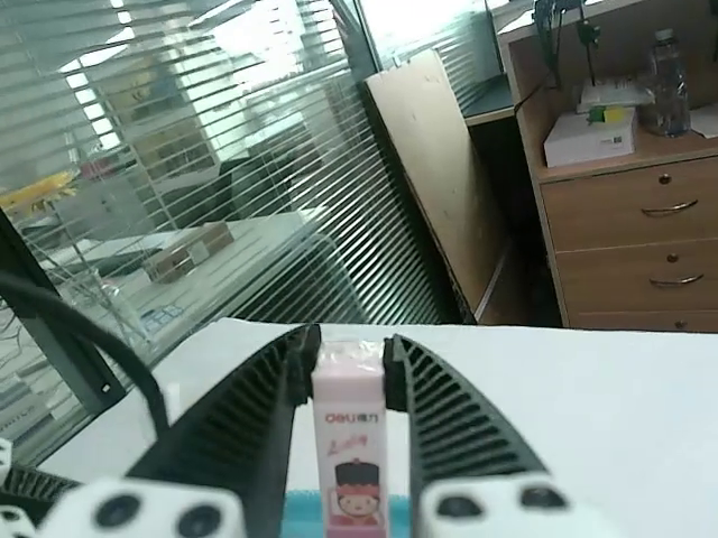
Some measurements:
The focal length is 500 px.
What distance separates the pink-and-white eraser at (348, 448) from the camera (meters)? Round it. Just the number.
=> 0.13
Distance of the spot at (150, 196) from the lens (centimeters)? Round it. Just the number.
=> 84
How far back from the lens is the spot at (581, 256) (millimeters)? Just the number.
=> 1215
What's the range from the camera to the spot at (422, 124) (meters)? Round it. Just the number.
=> 1.41
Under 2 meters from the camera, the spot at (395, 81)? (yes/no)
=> yes
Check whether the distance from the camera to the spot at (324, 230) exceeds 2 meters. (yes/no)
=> no
